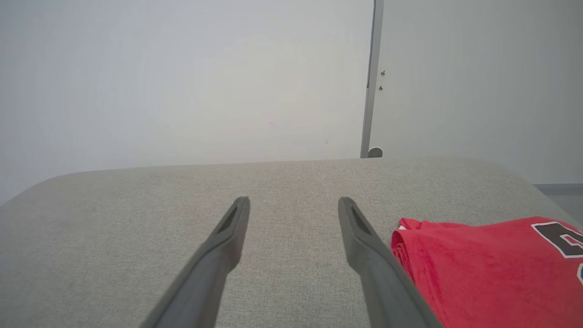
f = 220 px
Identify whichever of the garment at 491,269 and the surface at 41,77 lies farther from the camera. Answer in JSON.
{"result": "surface at 41,77"}
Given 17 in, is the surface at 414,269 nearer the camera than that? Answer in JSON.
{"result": true}
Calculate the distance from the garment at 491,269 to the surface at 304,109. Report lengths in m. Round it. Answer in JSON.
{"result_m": 0.50}
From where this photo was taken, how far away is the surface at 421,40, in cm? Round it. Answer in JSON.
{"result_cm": 53}
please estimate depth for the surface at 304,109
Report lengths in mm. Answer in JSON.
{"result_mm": 614}
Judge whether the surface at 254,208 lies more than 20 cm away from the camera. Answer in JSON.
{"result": true}
